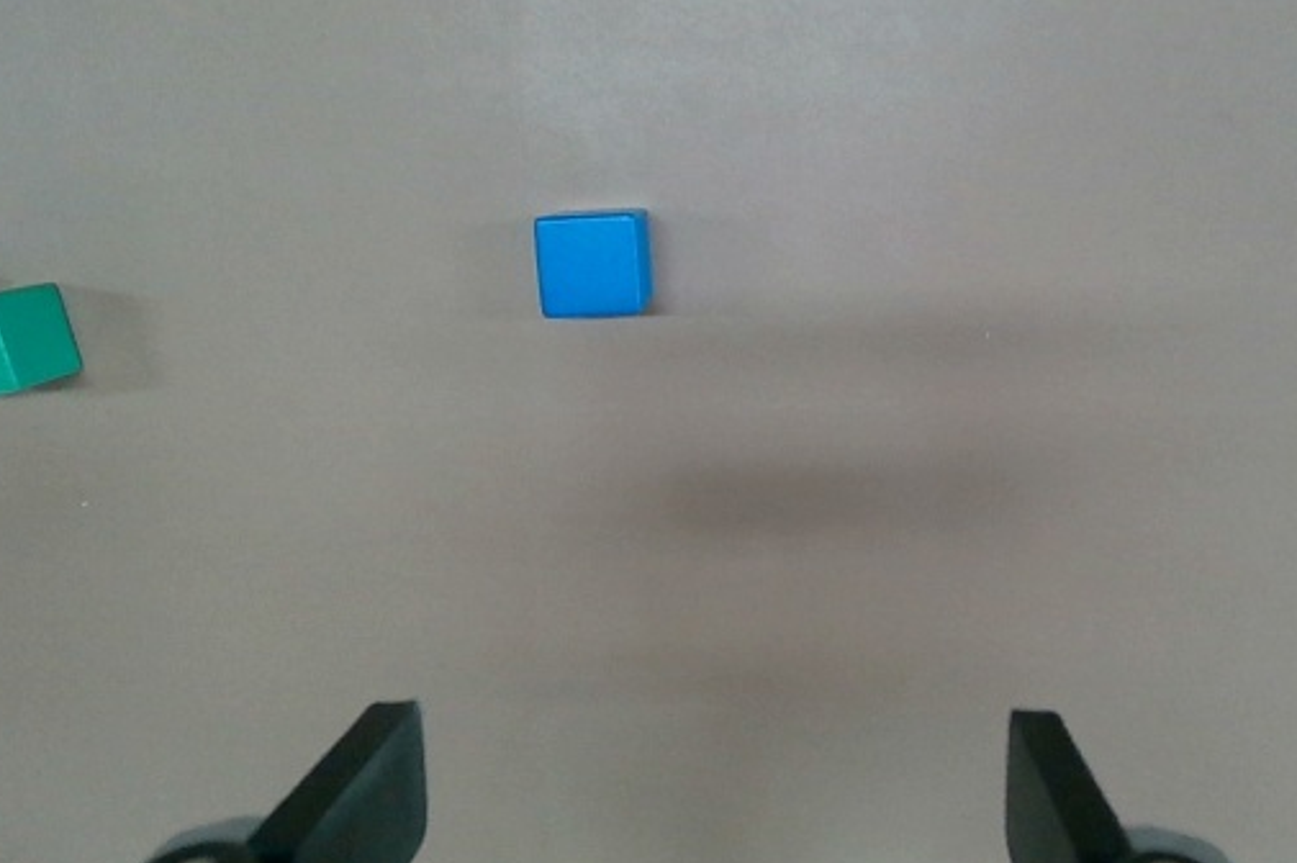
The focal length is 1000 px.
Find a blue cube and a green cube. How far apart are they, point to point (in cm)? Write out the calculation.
Blue cube: at (591, 250), depth ≈ 48.5 cm
Green cube: at (16, 332), depth ≈ 50.5 cm
Gap across the image ≈ 30.3 cm
Depth gap = 50.5 - 48.5 = 2.0 cm
Distance = √(gap across the image² + depth gap²) = √(30.3² + 2.0²) = 30.4 cm
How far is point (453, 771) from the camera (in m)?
0.597
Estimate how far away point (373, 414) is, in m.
0.549
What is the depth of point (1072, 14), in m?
0.507
